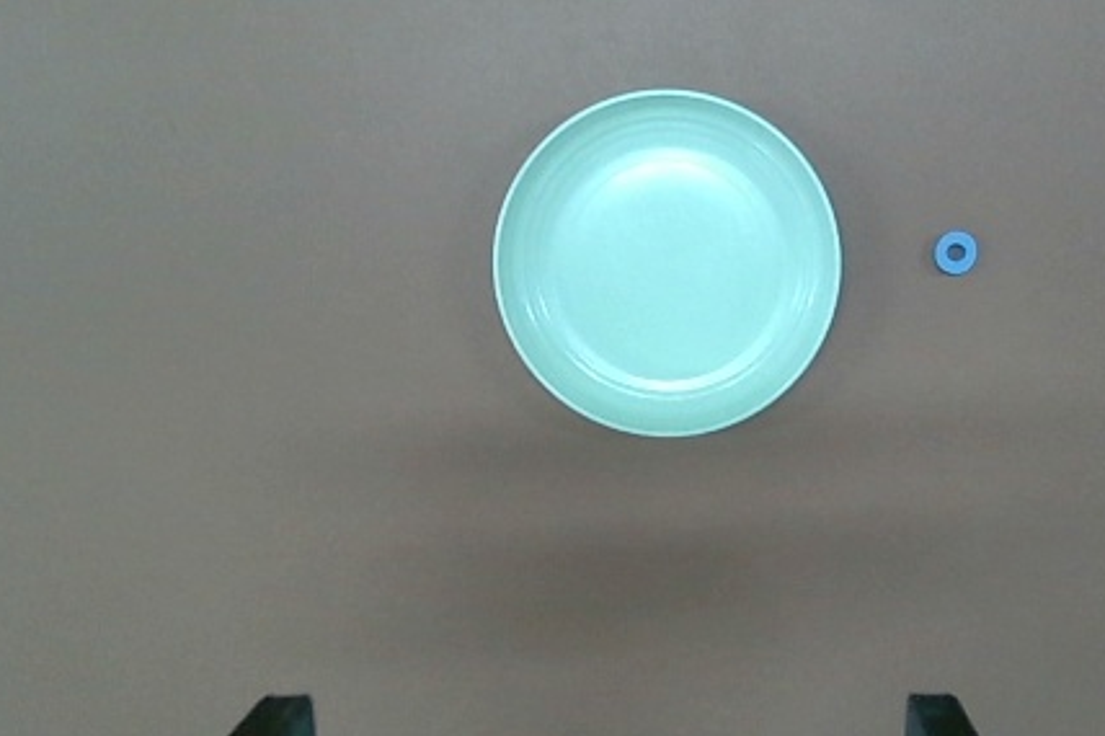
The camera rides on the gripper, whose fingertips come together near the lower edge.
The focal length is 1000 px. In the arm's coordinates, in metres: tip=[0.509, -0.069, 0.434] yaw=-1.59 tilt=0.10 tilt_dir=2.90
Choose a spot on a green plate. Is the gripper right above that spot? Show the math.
Green plate: pixel (664, 262)
Going straight down, the gripper lands at: (674, 309)
Gap right in the image ≈ -0.005 m
Gap up in the image ≈ 0.028 m
Image right, in the arm's axes = (cos(yaw), sin(yaw)) = (cos(-1.59), sin(-1.59)) = (-0.019, -1.000)
Image up, in the arm's axes = (-sin(yaw), cos(yaw)) = (1.000, -0.019)
Move = gap right · image right + gap up · image up = -0.005 · (-0.019, -1.000) + 0.028 · (1.000, -0.019) = (0.028, 0.004) m
Target = tip + move = (0.509, -0.069) + (0.028, 0.004) = (0.537, -0.065) m
Distance to move = √(0.028² + 0.004²) = 0.028 m
Lined up (within 0.02 m)? 0.028 ≥ 0.02, so no
